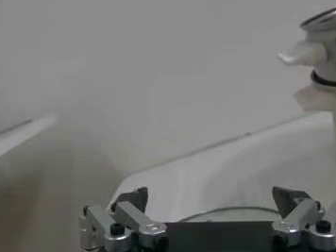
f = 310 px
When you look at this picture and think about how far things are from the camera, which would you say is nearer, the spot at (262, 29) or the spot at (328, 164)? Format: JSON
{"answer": "spot at (328, 164)"}
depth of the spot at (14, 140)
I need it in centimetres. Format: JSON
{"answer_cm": 54.2}
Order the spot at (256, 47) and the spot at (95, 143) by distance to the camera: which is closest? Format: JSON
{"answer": "spot at (256, 47)"}
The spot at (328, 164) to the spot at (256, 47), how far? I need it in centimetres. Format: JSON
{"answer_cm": 31.6}
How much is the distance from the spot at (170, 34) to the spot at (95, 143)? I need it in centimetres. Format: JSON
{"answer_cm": 32.3}
